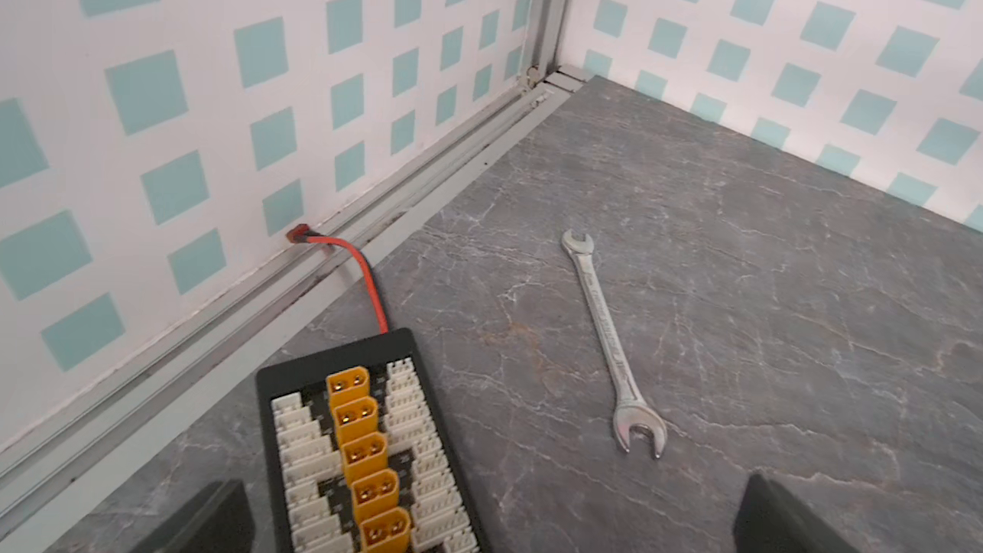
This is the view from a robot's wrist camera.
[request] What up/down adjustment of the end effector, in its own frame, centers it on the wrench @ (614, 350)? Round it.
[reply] 3in down
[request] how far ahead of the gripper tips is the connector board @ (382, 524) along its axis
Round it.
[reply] ~2in
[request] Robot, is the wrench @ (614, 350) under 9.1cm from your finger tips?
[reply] No
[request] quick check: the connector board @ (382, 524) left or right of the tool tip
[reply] Left
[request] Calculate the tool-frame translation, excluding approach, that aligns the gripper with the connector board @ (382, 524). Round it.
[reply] 1in to the left, then 3in down
